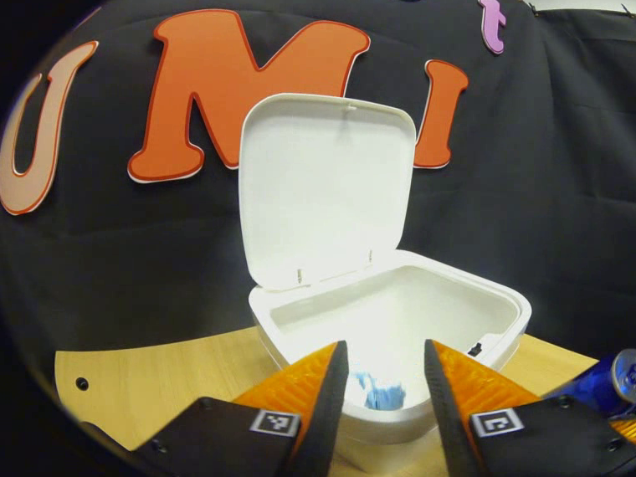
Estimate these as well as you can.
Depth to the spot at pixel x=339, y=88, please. 389 mm
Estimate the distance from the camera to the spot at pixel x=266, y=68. 326 mm
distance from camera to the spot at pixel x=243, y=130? 191 mm
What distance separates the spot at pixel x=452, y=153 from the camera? 507 mm
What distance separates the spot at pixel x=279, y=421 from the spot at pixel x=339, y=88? 480 mm
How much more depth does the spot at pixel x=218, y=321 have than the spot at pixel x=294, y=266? 260 mm
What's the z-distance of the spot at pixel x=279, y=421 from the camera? 69 mm
